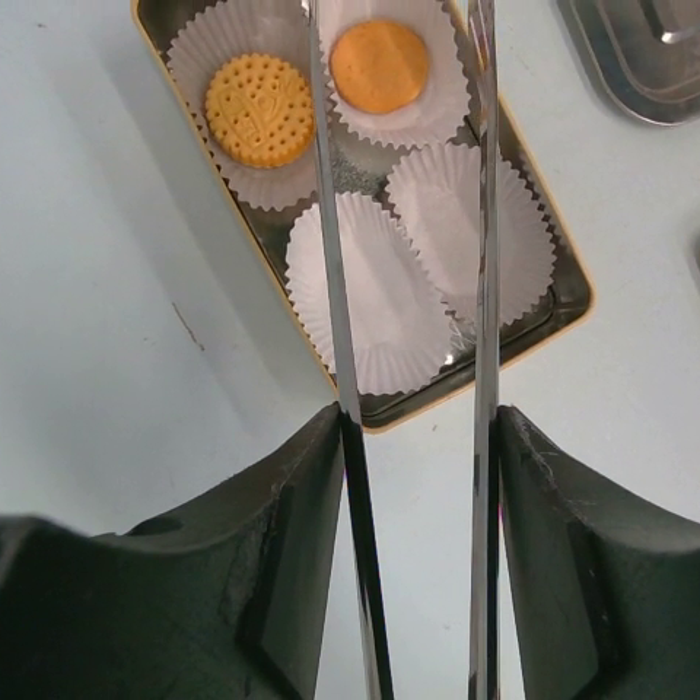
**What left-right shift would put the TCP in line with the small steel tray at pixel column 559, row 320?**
Right by 6 cm

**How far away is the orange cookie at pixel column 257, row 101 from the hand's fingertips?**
18 cm

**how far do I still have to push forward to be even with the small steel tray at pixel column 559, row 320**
8 cm

